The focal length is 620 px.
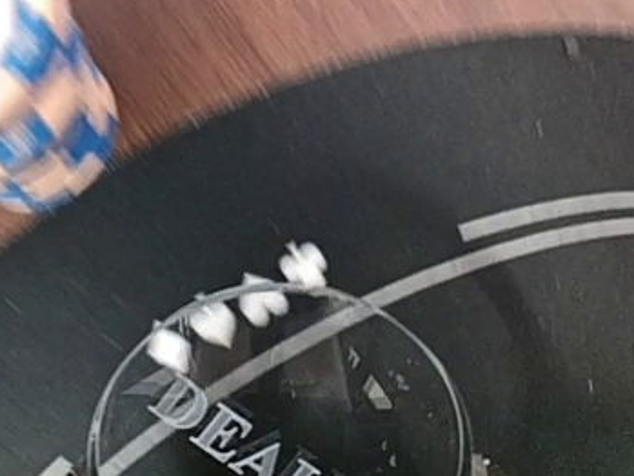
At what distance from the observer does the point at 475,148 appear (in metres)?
0.139

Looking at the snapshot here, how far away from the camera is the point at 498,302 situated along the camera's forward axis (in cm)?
13.4

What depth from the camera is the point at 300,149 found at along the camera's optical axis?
134mm

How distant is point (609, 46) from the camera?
0.485ft

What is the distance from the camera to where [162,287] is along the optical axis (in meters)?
0.127

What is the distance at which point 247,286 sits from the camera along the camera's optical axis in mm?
126

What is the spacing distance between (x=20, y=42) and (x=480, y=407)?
0.379 feet

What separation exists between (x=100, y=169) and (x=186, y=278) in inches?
1.21

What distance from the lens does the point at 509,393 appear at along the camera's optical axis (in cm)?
13.2

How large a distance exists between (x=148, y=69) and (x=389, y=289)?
7.4cm

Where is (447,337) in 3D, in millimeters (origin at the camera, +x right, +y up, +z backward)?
(28, -22, -132)

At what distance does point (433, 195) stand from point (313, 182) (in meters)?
0.027

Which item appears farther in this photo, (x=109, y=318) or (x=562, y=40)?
(x=562, y=40)

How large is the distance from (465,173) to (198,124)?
61 millimetres

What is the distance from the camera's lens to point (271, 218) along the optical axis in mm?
131

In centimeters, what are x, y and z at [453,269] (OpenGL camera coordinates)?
(3.0, -0.7, -13.4)

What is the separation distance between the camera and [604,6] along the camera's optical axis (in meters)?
0.151

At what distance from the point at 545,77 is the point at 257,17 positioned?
0.073 m

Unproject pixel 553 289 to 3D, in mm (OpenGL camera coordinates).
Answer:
(55, -13, -136)
